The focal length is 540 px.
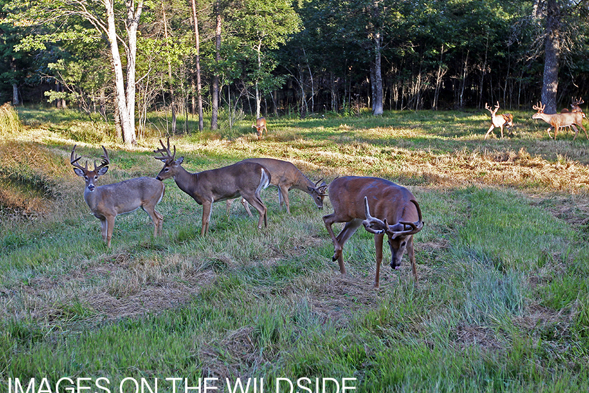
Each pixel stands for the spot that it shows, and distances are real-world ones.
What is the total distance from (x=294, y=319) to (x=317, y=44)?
3244 centimetres

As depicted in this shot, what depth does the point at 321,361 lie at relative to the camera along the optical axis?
3931 millimetres

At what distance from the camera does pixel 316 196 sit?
30.9 feet

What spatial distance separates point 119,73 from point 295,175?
14343 mm

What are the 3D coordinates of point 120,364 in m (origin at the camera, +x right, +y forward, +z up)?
(-1.28, 3.90, -1.24)

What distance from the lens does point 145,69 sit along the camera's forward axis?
26.4 m

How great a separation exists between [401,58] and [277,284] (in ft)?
103

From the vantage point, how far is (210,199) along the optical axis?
9424 millimetres

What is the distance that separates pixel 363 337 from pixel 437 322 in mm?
675

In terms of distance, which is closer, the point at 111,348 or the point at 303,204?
the point at 111,348

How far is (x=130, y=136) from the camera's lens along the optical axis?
22.0 m

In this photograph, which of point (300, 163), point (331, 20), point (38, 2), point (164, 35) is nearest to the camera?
point (300, 163)

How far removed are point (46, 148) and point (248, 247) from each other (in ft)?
50.4

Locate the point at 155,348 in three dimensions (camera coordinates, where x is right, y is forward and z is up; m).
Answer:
(-1.08, 4.14, -1.18)

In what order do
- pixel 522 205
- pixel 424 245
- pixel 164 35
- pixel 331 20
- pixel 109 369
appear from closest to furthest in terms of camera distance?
pixel 109 369 → pixel 424 245 → pixel 522 205 → pixel 164 35 → pixel 331 20

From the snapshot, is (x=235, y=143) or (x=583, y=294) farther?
(x=235, y=143)

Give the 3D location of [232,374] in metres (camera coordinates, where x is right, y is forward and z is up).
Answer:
(-0.45, 3.89, -1.30)

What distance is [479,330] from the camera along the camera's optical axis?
453cm

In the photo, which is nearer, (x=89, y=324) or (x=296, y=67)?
(x=89, y=324)

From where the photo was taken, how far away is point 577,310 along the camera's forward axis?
15.4 feet

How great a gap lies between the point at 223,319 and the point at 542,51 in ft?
93.3

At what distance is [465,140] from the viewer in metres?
19.8

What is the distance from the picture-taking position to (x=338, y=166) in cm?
1522
